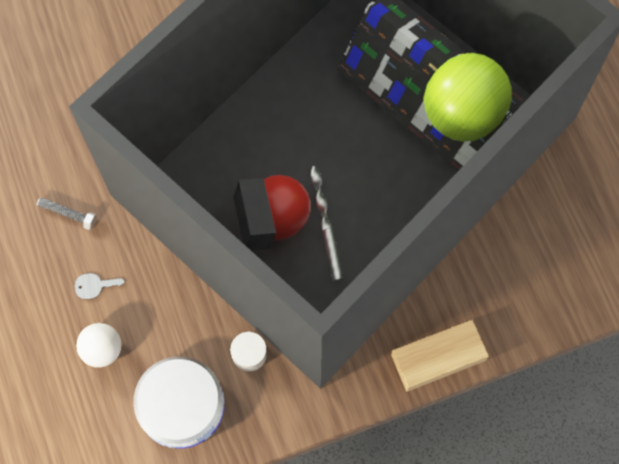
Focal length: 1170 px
Question: How far is the ball at 99,345 from where the picture was taken in centimetres? Use a full sentence.
Answer: The distance from the camera to the ball at 99,345 is 113.0 cm.

Question: what depth is the cap at 249,351 at
Measure in centimetres. Use a full sentence.
Answer: From where the picture was taken, the cap at 249,351 is about 114.6 cm away.

Question: What is the distance between the camera and the key at 93,285 in centimetres? Use a full sentence.
Answer: The key at 93,285 sits 118.9 cm from the camera.

Question: Which is at less depth: the surface at 457,10 or the surface at 313,352? Use a full sentence.
Answer: From the camera's viewpoint, the closer of the surface at 457,10 and the surface at 313,352 is the surface at 313,352.

Question: If you stretched a string from the cap at 249,351 straight to the key at 93,285, how long would it be in centimetres? Use a full sentence.
Answer: Measured in 3D, the distance from the cap at 249,351 to the key at 93,285 is 17.7 cm.

